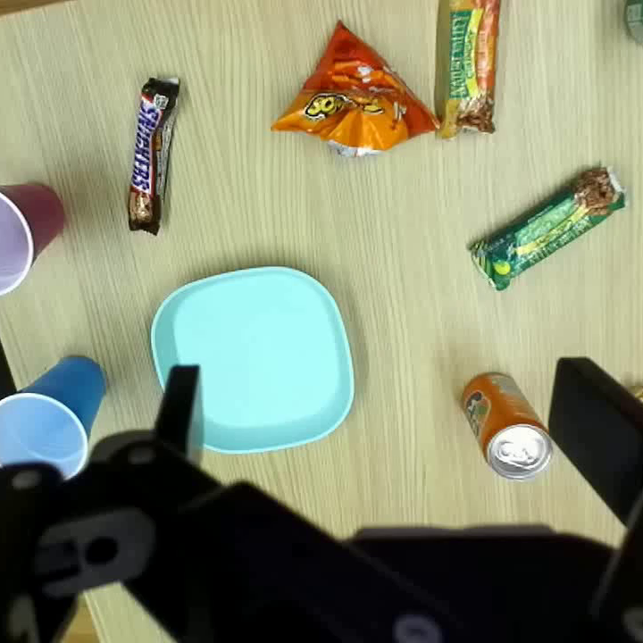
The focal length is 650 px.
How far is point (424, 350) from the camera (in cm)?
63.4
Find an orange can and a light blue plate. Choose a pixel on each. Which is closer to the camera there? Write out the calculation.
Orange can: pixel (517, 447), depth ~ 54.3 cm
Light blue plate: pixel (246, 322), depth ~ 64.1 cm
Compare the depths: 54.3 < 64.1
Closer to the camera: orange can
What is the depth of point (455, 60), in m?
0.528
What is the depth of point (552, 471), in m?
0.661
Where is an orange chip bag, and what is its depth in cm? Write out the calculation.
Position in the image: (358, 108)
Edge pixels: (309, 77), (406, 139)
Apparent size = sqrt((406 - 309)**2 + (139 - 77)**2) = 115 px
Real size ~ 9.4 cm
Depth = focal length * real size / apparent size = 650 * 9.4 / 115 = 53.1 cm
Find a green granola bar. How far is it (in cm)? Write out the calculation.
Position in the image: (584, 204)
Edge pixels: (537, 208), (562, 246)
Apparent size = sqrt((562 - 537)**2 + (246 - 208)**2) = 45 px
Real size ~ 3.9 cm
Depth = focal length * real size / apparent size = 650 * 3.9 / 45 = 56.3 cm
